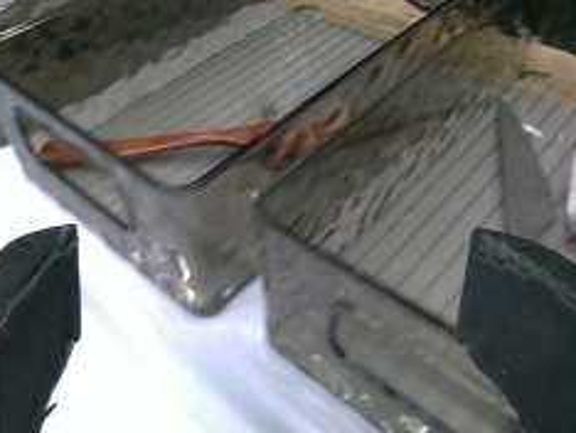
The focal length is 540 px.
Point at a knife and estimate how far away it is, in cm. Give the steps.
Location: (525, 188)
Edges: (500, 172), (539, 169)
Size in pixels = sqrt((539 - 500)^2 + (172 - 169)^2) = 39 px
Real size ≈ 1.9 cm
Depth = focal length * real size / size in pixels = 540 * 1.9 / 39 = 26.3 cm
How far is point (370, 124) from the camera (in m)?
0.201
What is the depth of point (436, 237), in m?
0.245
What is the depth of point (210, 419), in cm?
19.7
